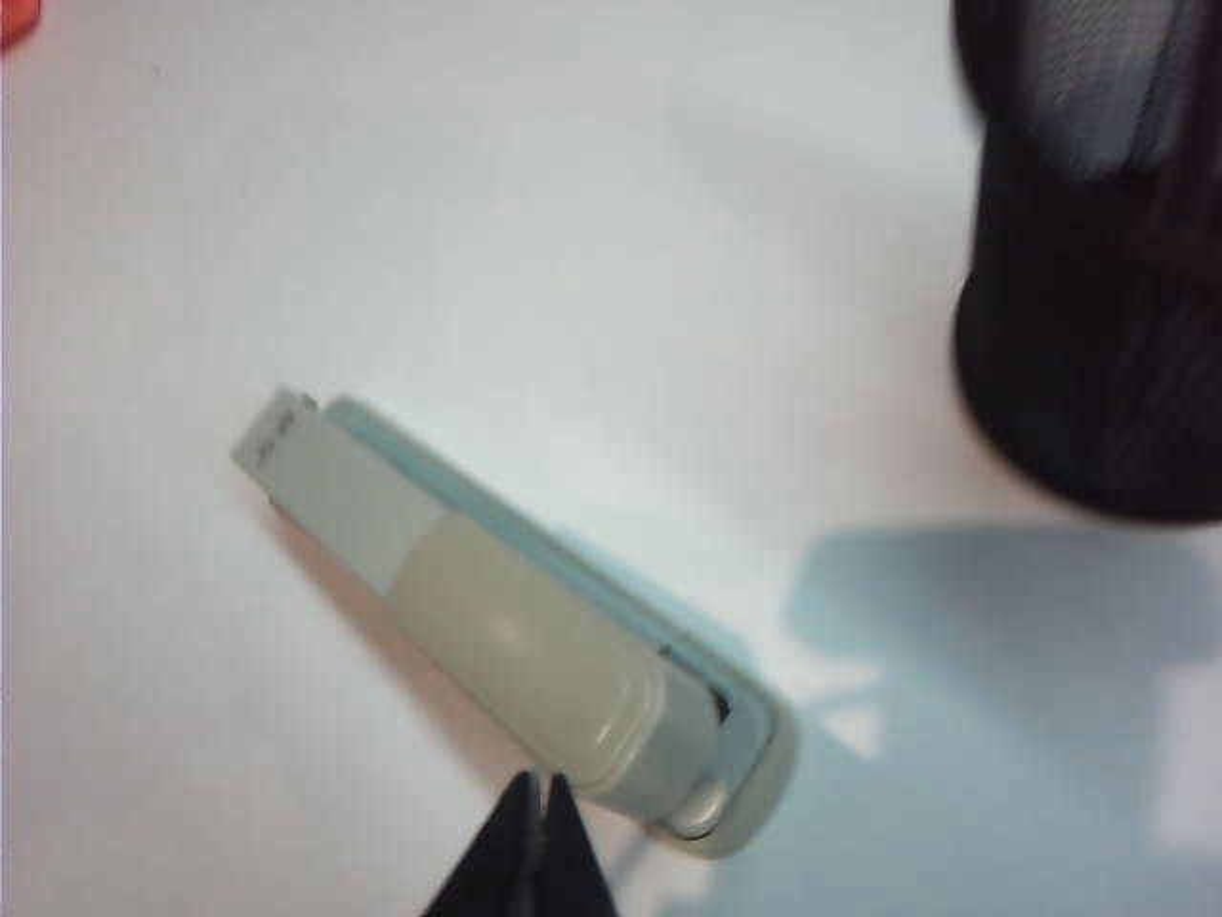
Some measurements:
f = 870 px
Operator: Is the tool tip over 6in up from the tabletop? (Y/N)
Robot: N
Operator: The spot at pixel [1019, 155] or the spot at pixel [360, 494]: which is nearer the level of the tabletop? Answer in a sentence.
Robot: Of the spot at pixel [1019, 155] and the spot at pixel [360, 494], the spot at pixel [360, 494] is lower.
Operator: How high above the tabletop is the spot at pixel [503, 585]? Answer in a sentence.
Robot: Measured up from the tabletop, the spot at pixel [503, 585] is at 2.1in.
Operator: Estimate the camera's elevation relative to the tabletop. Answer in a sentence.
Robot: The lens's height over the tabletop is 8.1in.
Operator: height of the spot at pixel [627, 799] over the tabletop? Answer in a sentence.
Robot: Relative to the tabletop, the height of the spot at pixel [627, 799] is 2.0in.
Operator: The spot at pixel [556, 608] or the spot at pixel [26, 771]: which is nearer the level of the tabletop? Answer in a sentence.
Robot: The one that's lower is the spot at pixel [26, 771].
